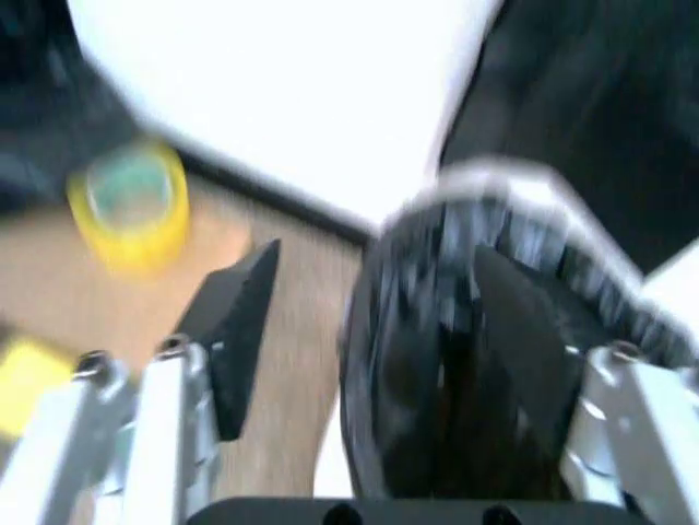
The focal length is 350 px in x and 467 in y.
**which one is more distant the spot at (x=368, y=23) or the spot at (x=649, y=59)
Answer in a sentence.**
Between the spot at (x=368, y=23) and the spot at (x=649, y=59), the more distant from the lens is the spot at (x=368, y=23).

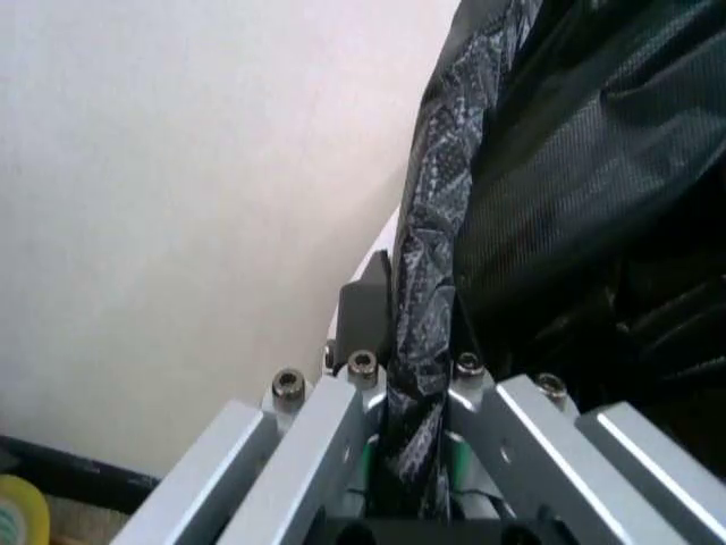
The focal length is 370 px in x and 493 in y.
**which one is more distant the spot at (x=117, y=387) or the spot at (x=328, y=99)
Answer in a sentence.**
Between the spot at (x=117, y=387) and the spot at (x=328, y=99), the more distant from the lens is the spot at (x=117, y=387).

